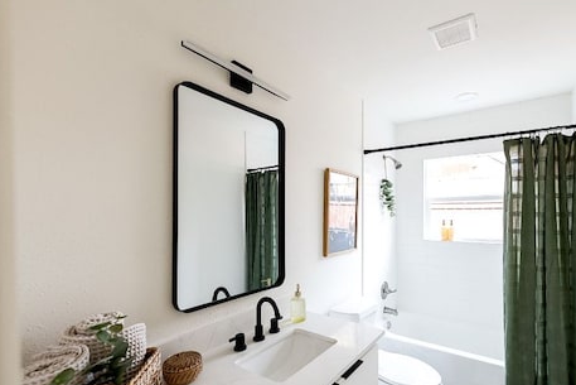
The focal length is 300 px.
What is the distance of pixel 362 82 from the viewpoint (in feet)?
6.98

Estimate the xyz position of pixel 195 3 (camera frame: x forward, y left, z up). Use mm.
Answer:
(1303, 351, 743)

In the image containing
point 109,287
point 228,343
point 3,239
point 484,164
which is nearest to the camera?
point 3,239

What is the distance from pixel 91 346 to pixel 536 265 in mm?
2166

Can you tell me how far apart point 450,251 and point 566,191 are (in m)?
1.14

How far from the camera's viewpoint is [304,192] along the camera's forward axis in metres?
1.75

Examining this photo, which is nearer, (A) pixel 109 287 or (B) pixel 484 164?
(A) pixel 109 287

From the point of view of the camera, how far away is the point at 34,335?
84cm

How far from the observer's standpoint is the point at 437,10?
1374 mm

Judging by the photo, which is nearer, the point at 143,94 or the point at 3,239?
the point at 3,239

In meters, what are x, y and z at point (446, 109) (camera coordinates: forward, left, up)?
(2.53, -1.41, 0.72)

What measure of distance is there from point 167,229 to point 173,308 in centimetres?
30

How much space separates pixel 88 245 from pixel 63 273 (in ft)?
0.31

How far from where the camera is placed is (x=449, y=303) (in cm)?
250

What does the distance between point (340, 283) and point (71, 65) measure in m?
1.75

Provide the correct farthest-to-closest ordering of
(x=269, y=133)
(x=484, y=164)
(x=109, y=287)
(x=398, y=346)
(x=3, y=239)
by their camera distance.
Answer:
(x=484, y=164) > (x=398, y=346) > (x=269, y=133) > (x=109, y=287) > (x=3, y=239)

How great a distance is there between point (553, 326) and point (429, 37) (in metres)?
1.76

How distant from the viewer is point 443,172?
2743mm

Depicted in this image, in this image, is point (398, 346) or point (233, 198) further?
point (398, 346)

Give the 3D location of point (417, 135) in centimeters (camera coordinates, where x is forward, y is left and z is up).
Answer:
(285, -130, 55)

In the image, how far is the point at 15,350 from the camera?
0.86ft

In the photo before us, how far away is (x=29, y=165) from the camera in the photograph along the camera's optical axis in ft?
2.85

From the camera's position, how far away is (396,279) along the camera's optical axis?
2.80 m
